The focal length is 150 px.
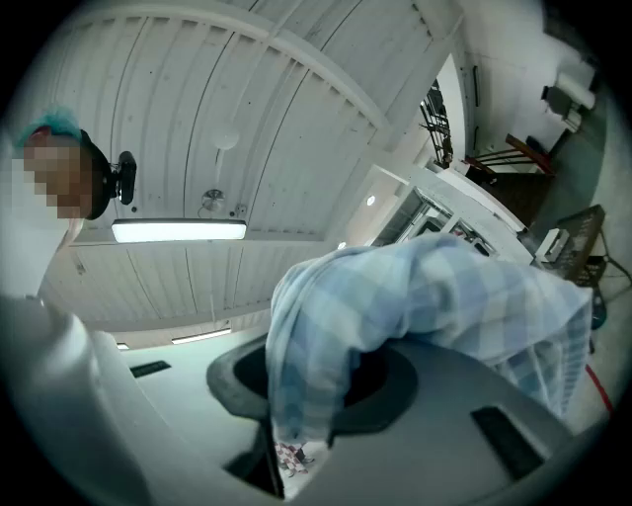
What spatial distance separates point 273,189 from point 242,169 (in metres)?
0.444

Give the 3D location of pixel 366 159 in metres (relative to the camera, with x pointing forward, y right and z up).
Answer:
(2.047, 0.797, 1.426)

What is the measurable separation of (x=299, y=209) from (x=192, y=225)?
141.4 centimetres

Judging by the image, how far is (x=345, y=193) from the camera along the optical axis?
236.6 cm

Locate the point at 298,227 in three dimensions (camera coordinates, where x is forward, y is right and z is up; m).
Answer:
(2.410, -0.280, 0.379)

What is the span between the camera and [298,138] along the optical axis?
4.661 ft

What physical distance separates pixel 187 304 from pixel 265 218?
2.178 m

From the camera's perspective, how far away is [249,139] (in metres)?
1.191

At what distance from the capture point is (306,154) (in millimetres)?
1601

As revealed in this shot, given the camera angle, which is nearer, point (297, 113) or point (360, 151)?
point (297, 113)

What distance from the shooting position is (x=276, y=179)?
165.1 cm

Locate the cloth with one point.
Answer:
(435, 297)

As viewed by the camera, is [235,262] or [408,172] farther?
[235,262]

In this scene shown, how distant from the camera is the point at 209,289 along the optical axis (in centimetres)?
219.3

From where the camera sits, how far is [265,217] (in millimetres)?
1949

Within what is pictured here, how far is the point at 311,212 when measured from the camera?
2.318 meters

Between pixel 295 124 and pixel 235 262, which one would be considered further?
pixel 235 262

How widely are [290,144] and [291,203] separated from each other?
765 mm
